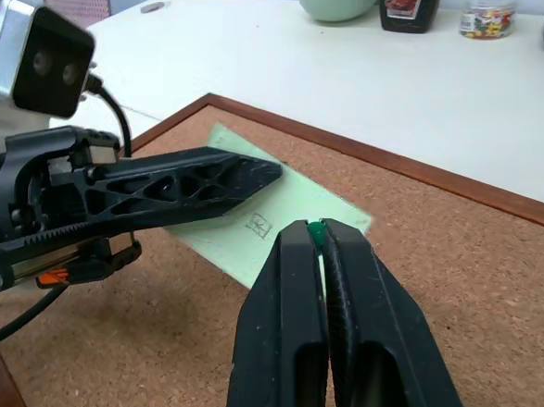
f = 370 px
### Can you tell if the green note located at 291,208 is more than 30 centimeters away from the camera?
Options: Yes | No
No

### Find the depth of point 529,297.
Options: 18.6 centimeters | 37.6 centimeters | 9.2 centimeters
18.6 centimeters

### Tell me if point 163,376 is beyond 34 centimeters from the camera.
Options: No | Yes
No

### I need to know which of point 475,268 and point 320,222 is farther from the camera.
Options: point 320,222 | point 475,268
point 475,268

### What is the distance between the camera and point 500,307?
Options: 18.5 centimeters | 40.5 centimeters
18.5 centimeters

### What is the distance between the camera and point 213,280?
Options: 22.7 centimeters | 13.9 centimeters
22.7 centimeters

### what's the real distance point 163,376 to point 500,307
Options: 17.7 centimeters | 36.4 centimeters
17.7 centimeters

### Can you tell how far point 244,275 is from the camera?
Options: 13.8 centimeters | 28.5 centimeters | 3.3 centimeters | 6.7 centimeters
13.8 centimeters

